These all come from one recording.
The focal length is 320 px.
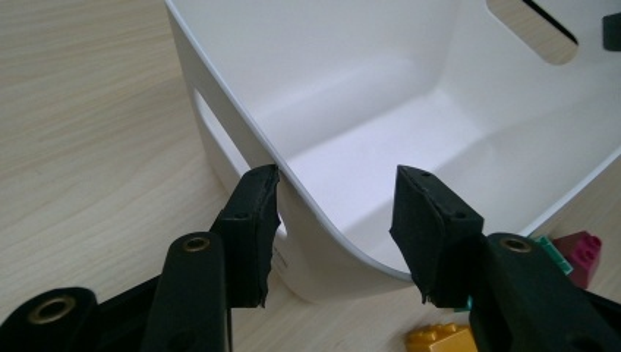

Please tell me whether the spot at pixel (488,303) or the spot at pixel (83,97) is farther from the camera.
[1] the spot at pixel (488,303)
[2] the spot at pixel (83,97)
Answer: 2
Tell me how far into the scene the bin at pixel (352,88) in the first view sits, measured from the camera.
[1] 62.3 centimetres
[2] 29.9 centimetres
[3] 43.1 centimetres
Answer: 2
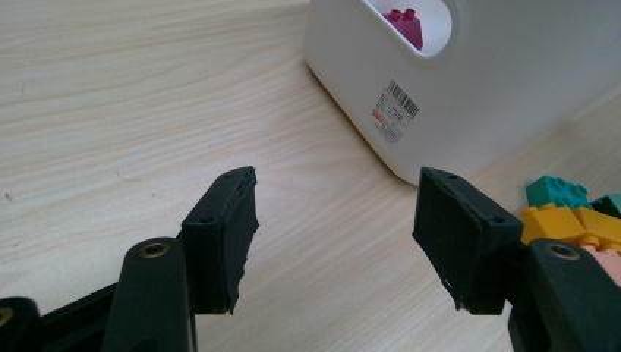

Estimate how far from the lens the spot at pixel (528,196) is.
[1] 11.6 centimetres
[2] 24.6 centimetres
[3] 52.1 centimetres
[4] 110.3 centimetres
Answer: 2
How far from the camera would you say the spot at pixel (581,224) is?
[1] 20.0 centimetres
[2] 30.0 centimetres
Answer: 1
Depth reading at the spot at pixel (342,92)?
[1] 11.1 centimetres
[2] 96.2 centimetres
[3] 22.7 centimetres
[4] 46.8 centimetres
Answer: 3
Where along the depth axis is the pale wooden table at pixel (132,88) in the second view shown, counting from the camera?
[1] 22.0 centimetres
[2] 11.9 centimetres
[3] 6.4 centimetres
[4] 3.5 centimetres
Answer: 1
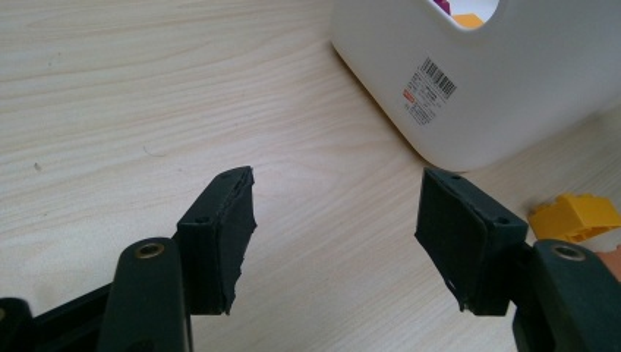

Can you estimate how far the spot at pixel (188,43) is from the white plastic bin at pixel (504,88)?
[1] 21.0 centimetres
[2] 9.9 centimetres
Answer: 1
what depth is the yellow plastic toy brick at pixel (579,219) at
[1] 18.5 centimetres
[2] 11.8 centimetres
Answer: 1
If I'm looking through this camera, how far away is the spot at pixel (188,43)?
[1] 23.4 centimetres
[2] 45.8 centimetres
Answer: 1
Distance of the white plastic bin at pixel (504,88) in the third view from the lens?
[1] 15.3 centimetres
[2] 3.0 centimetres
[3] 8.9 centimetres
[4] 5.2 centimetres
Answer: 1
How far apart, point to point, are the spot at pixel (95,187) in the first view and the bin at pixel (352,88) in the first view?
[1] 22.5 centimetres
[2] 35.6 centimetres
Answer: 1
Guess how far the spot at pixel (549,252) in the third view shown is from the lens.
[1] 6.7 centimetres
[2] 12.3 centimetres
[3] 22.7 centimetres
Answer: 1
